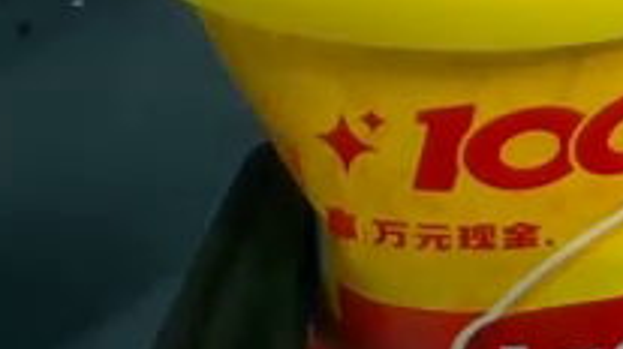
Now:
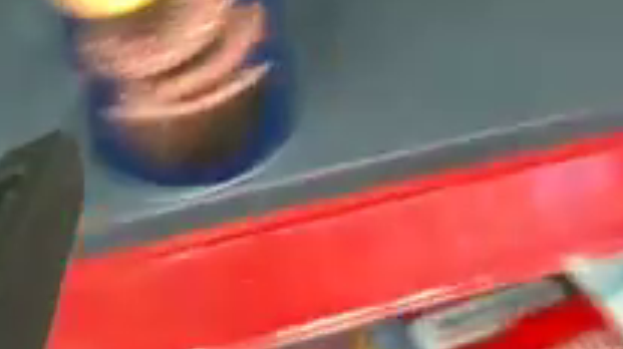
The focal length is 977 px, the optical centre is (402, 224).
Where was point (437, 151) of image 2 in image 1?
out of view
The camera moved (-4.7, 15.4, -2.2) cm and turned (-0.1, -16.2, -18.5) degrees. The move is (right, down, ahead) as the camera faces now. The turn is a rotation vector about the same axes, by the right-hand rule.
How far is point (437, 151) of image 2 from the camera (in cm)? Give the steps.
Same point in image 1: out of view, so can't triangulate
Estimated depth ≈ 27.7 cm
